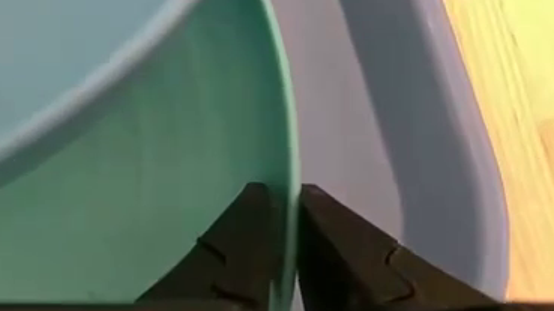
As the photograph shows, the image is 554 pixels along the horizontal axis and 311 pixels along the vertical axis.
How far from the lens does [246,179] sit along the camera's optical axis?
116mm

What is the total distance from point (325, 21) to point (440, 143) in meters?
0.057

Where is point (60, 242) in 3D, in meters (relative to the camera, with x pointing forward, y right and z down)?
(0.116, -0.053, 0.021)

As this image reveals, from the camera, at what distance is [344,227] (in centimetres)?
8.2

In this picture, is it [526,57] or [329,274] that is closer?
[329,274]

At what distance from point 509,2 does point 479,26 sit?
1.8 cm

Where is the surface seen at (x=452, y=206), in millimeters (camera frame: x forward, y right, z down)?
(169, 58, 17)

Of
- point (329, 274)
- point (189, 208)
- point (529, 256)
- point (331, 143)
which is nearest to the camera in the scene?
point (329, 274)

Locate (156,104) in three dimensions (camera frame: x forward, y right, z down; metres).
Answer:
(0.120, -0.030, -0.013)

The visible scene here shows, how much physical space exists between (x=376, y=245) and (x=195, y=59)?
2.66 inches

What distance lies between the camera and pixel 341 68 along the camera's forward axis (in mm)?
157

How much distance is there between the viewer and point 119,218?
4.62 inches

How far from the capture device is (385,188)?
160 mm

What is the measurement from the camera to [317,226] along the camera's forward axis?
83 millimetres

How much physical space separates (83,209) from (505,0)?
0.551ft

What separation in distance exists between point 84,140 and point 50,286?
3.6cm

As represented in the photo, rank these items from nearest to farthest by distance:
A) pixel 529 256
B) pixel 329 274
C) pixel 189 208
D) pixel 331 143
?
pixel 329 274, pixel 189 208, pixel 331 143, pixel 529 256

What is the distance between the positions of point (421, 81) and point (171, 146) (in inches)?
3.60

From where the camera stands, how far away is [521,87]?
187 mm

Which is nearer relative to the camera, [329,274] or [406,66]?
[329,274]

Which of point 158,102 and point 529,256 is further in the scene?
point 529,256

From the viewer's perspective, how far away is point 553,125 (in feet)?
0.622

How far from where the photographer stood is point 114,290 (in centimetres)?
11.4
